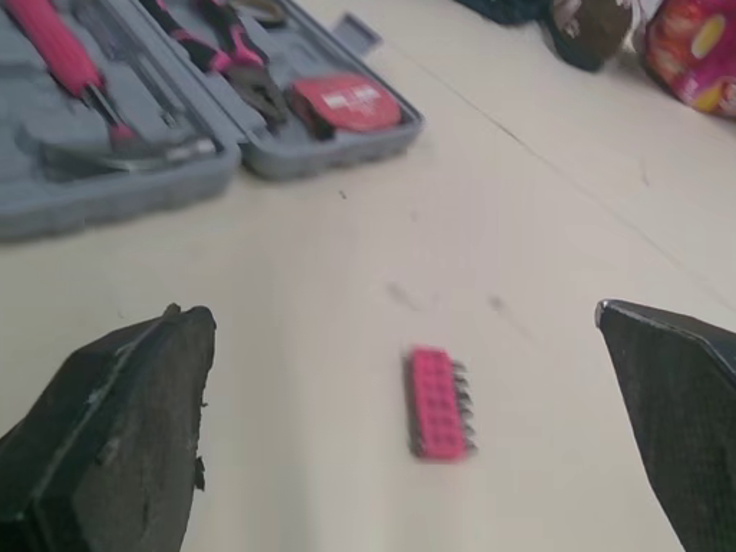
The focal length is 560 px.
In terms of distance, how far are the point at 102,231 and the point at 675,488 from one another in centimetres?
23.9

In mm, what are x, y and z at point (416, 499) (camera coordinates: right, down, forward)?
(18, 81, 207)

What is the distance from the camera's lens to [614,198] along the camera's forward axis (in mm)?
408

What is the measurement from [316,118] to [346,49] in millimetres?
100

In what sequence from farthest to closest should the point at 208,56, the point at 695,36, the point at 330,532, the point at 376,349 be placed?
the point at 695,36 → the point at 208,56 → the point at 376,349 → the point at 330,532

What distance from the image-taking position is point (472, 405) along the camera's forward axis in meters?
0.241

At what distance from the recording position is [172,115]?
29.9cm

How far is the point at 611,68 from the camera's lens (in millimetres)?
612

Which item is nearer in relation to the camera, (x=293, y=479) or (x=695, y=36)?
(x=293, y=479)

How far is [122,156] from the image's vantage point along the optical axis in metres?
0.263

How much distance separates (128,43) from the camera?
1.093 ft

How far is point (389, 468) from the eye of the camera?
0.212 metres

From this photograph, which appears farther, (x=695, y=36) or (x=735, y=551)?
(x=695, y=36)

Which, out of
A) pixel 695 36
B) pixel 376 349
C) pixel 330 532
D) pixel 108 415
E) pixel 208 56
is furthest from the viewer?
pixel 695 36

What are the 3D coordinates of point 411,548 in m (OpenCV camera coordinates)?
(0.015, 0.093, 0.195)

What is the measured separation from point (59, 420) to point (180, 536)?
0.096 feet

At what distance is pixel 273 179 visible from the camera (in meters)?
0.305

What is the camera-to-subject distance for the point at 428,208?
33.1 centimetres

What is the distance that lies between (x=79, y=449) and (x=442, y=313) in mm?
227

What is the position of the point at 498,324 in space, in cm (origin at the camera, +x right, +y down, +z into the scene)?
(6.4, 2.4, 27.9)

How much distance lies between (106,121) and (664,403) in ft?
0.922

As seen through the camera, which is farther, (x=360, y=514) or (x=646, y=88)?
(x=646, y=88)

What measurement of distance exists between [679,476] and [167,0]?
1.381 ft
